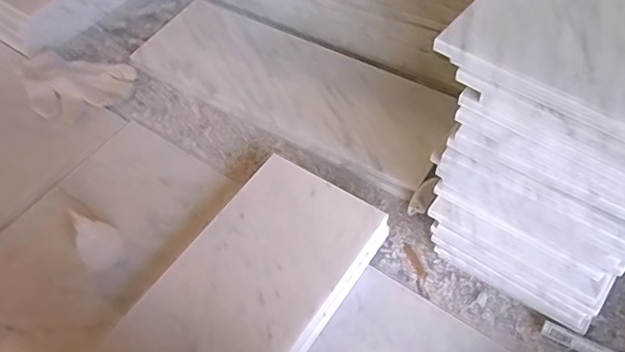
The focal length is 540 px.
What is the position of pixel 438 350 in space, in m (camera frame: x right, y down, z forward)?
(0.120, 0.166, 0.515)

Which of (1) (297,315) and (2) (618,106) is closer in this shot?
(2) (618,106)

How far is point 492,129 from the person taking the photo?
1.279 ft

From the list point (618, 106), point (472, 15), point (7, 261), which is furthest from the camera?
point (7, 261)

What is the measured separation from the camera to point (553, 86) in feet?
1.129

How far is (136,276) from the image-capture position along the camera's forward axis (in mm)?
572

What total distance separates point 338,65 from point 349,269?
0.956 feet

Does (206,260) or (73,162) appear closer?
(206,260)

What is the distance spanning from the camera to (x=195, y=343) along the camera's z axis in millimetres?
492

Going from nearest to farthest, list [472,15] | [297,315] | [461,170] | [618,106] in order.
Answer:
[618,106], [472,15], [461,170], [297,315]

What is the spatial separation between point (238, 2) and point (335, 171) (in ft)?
1.177

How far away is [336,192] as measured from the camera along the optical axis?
1.914ft

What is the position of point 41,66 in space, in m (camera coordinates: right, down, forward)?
(-0.384, -0.155, 0.760)

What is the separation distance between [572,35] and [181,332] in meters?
0.405

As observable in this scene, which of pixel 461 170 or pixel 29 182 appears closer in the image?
pixel 461 170

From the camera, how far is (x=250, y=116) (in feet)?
2.253

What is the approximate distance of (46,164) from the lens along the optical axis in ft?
2.217

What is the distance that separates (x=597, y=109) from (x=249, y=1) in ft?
2.006

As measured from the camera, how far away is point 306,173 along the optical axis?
59.4 centimetres

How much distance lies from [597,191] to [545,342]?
0.224m

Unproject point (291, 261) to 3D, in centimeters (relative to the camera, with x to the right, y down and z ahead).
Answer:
(-2.1, 8.6, 53.8)

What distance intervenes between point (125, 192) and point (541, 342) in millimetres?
493

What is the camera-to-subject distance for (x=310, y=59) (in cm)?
72.1
